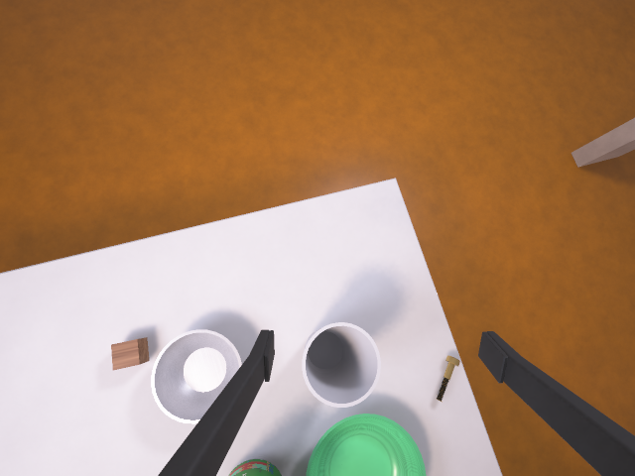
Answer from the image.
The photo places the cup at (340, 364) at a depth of 365 mm.
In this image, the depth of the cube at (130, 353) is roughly 333 mm.
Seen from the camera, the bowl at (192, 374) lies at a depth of 355 mm.
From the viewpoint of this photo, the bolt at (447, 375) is 379 mm away.
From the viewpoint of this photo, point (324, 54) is 1247 mm away.
